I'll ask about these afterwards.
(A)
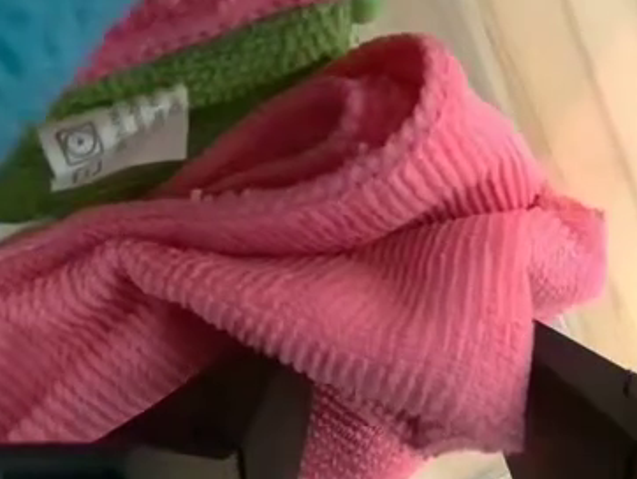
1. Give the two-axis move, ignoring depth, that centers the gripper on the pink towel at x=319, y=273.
1.5 centimetres to the left / 1.9 centimetres up.
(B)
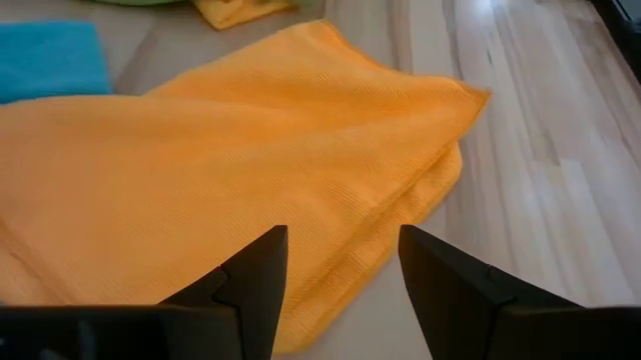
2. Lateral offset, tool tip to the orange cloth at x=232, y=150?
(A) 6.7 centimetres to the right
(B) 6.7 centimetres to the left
B
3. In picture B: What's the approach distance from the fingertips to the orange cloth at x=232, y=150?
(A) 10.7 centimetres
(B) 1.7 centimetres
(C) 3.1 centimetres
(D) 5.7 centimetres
A
